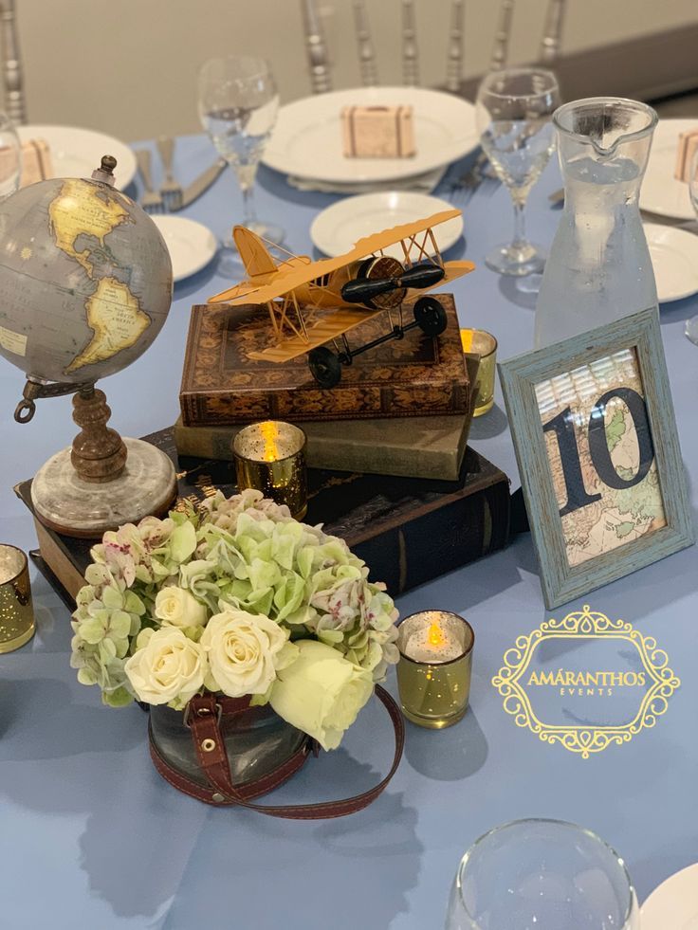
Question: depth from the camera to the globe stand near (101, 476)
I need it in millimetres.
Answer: 1507 mm.

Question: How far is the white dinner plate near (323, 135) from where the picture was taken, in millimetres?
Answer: 2216 mm.

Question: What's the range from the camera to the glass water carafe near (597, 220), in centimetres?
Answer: 154.7 cm.

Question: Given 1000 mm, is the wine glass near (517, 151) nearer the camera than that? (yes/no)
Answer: No.

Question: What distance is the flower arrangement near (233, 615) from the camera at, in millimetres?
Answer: 1277 mm.

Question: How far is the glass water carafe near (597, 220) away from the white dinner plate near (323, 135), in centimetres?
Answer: 74.0 cm.

